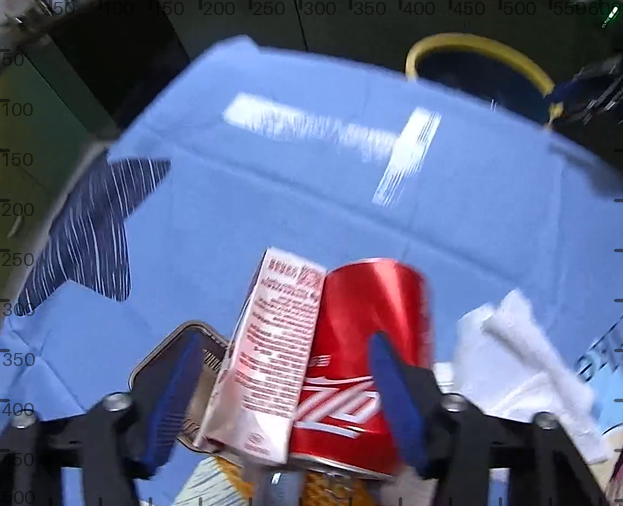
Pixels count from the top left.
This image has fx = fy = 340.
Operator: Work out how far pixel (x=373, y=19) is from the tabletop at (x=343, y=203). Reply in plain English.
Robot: 65.0 centimeters
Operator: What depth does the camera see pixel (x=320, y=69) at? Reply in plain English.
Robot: That's 33.7 centimeters.
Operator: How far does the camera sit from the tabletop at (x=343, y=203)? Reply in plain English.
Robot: Roughly 26.2 centimeters.
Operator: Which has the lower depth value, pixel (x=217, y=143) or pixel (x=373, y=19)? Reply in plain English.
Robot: Pixel (x=217, y=143).
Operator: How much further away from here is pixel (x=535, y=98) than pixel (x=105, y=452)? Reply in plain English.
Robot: Looks like 33.1 centimeters.
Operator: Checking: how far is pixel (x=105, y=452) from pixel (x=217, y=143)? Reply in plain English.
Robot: It comes to 30.0 centimeters.
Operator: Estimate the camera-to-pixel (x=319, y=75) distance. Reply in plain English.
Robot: Approximately 33.3 centimeters.
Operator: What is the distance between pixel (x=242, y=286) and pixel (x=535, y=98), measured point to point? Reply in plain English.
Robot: 49.1 centimeters or so.
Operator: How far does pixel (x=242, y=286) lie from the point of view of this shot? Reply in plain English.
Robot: Pixel (x=242, y=286) sits about 24.4 centimeters away.
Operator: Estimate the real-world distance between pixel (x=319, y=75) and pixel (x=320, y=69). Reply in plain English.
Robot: 1.2 centimeters
